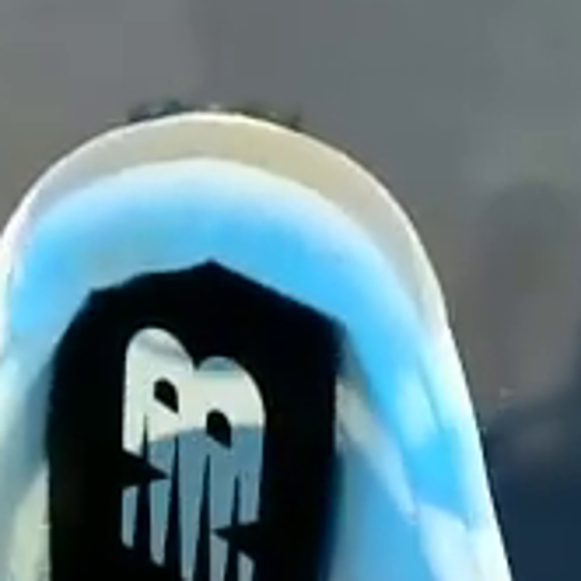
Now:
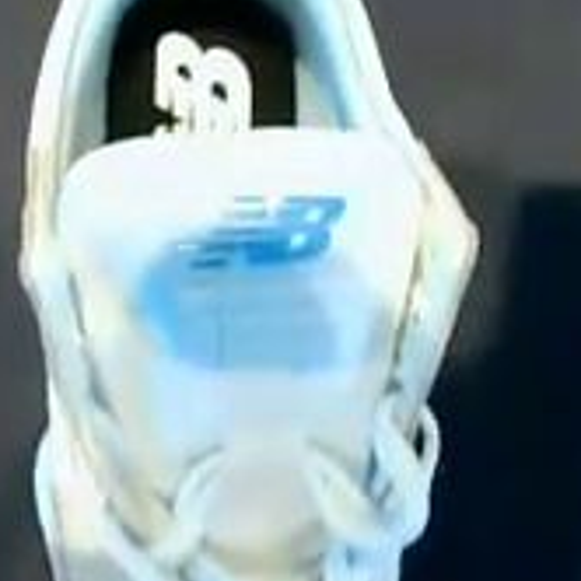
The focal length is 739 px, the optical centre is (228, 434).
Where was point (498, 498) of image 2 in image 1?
out of view
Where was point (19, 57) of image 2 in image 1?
out of view
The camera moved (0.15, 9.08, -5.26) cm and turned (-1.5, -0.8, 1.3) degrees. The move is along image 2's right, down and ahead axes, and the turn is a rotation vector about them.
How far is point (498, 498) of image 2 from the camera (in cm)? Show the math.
Match in image 1: out of view, so can't triangulate
Estimated depth ~ 25.8 cm
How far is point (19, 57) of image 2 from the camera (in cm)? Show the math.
Match in image 1: out of view, so can't triangulate
Estimated depth ~ 24.1 cm
